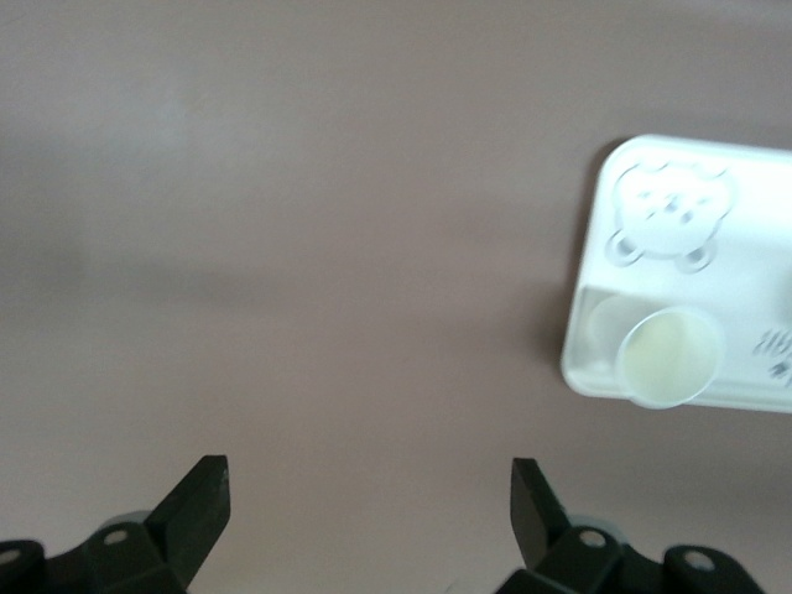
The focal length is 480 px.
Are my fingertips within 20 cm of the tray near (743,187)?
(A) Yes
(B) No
(B)
